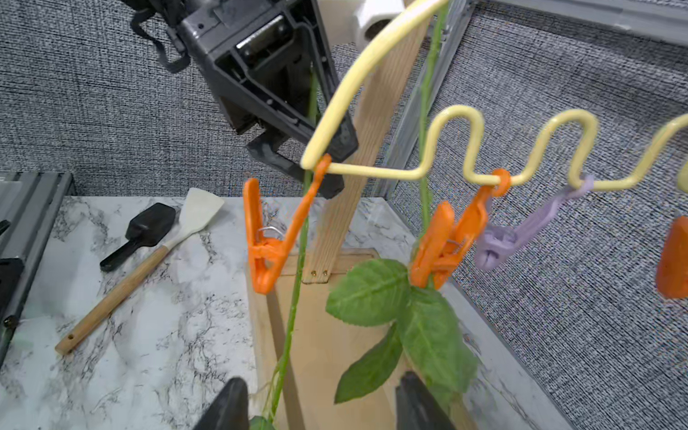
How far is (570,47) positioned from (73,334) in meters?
0.812

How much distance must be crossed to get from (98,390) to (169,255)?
0.688 feet

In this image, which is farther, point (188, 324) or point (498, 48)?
point (498, 48)

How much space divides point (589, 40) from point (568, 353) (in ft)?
1.498

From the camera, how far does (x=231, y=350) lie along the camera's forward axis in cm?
40.1

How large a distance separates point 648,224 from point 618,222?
0.031 metres

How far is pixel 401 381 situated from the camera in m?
0.090

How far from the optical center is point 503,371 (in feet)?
1.719

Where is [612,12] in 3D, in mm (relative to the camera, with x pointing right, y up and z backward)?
(365, 257, -454)

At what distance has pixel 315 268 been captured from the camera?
1.685ft

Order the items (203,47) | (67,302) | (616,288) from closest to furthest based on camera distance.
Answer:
(203,47), (67,302), (616,288)

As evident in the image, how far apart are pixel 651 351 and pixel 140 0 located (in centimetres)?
66.7

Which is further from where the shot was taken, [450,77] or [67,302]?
[450,77]

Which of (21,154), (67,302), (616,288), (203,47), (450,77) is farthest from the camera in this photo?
(450,77)

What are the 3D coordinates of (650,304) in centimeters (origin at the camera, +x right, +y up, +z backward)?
(40.0, -11.1, -43.3)

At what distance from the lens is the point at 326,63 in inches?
7.26

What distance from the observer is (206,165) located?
0.658 meters

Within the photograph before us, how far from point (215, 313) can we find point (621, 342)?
577 mm

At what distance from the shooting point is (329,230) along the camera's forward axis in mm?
473

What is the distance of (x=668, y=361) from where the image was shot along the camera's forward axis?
416 millimetres

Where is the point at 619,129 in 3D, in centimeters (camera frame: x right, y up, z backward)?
(39.7, 11.6, -47.9)

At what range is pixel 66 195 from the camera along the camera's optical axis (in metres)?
0.534

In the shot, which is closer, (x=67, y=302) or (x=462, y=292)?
(x=67, y=302)
